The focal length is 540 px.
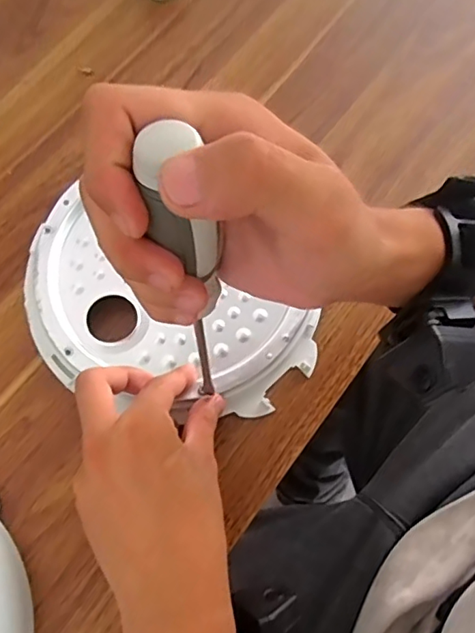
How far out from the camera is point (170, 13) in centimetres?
47.8

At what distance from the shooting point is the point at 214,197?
15.5 centimetres

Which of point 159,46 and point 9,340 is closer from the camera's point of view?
point 9,340

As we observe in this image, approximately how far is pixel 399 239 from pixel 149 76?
0.313 m

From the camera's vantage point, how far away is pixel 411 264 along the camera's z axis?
0.224 metres

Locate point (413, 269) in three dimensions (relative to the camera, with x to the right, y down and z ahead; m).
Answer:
(0.073, -0.018, 0.226)

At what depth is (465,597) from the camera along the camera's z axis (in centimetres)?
37.6

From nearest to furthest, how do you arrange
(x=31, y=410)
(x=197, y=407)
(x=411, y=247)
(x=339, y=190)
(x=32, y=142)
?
(x=339, y=190)
(x=411, y=247)
(x=197, y=407)
(x=31, y=410)
(x=32, y=142)

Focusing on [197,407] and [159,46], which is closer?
[197,407]

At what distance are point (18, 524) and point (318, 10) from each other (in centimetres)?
45.8

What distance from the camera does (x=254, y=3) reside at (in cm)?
47.6

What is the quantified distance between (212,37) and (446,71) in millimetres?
190

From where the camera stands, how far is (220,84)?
45.6 cm

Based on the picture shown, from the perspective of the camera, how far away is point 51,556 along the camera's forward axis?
31.6cm

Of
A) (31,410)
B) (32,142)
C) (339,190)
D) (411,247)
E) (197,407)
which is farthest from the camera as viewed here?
(32,142)

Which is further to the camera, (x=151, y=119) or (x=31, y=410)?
(x=31, y=410)

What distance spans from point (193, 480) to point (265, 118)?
0.554ft

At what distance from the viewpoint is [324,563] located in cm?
46.5

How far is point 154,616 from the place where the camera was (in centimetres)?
22.9

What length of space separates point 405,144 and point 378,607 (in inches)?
13.81

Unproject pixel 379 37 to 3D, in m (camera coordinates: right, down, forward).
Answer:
(0.117, -0.227, 0.471)

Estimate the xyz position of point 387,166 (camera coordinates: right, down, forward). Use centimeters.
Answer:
(11.3, -11.0, 42.0)

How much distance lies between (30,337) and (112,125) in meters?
0.236
